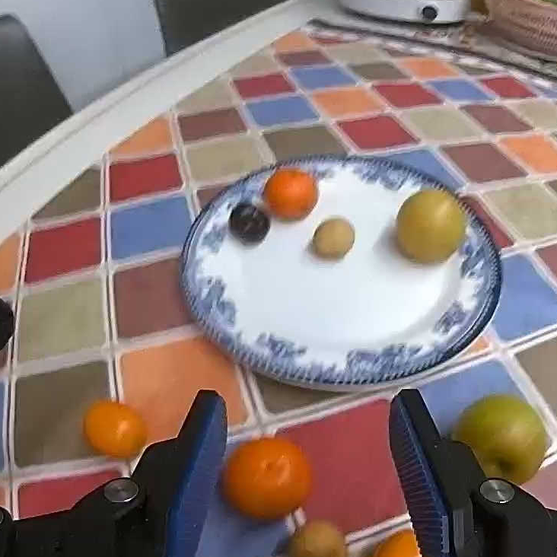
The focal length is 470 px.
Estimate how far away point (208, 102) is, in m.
0.503
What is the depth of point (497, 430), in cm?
19.4
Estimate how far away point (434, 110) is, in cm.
48.9
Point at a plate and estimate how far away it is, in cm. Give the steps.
Pixel: (374, 316)
Opposite edges: (180, 272), (501, 272)
Apparent size = 501 - 180 = 321 px
True size ≈ 21.4 cm
Distance = focal length · true size / apparent size = 470 · 21.4 / 321 = 31.3 cm
